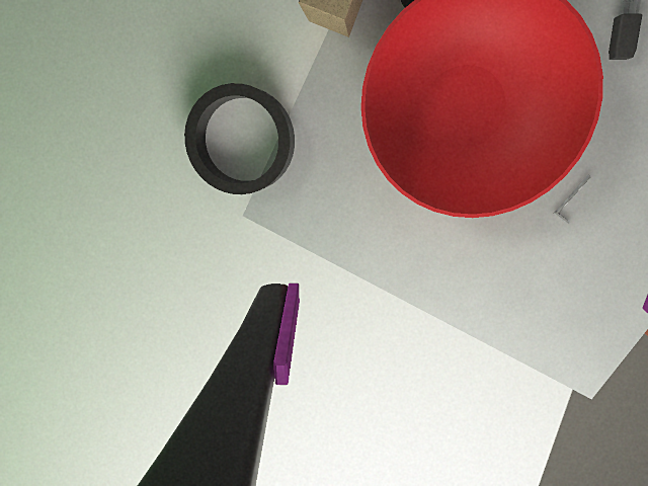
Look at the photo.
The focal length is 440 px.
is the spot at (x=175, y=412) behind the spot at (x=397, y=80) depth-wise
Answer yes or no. Yes.
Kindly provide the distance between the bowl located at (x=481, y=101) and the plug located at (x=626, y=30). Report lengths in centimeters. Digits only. 11.6
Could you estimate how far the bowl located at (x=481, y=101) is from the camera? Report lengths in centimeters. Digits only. 37.8
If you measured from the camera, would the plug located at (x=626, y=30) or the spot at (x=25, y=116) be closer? plug located at (x=626, y=30)
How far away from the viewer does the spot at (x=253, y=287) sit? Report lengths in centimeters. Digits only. 44.7
